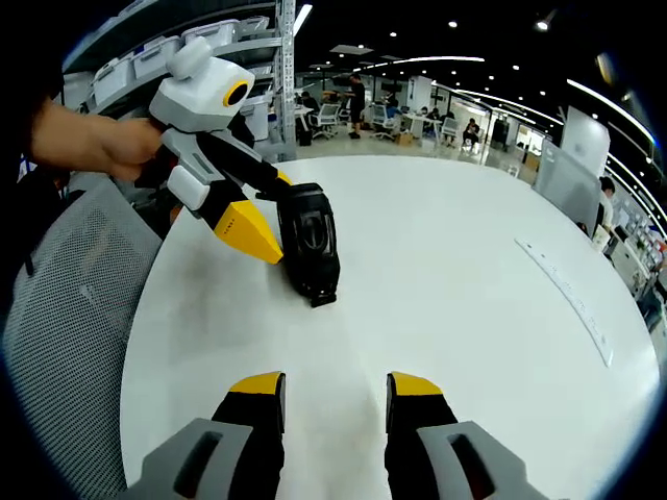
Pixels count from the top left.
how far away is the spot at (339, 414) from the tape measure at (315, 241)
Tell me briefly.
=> That's roughly 0.135 m.
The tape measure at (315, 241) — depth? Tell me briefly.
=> Maybe 0.180 m.
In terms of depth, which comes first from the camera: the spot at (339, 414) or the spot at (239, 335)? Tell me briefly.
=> It's the spot at (339, 414).
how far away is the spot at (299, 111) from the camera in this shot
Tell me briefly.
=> About 3.196 m from the camera.
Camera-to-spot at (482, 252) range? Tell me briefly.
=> About 0.265 m from the camera.
